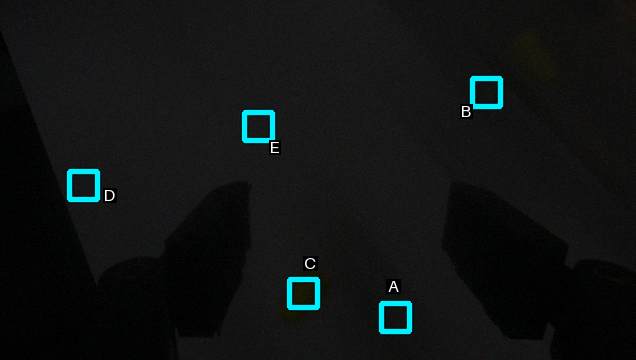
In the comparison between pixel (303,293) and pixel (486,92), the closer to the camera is pixel (303,293).
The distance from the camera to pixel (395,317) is 142 mm.
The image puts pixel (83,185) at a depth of 160 mm.
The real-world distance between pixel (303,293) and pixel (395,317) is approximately 42 mm.
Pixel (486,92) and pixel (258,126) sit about 123 mm from each other.
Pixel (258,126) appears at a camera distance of 169 mm.
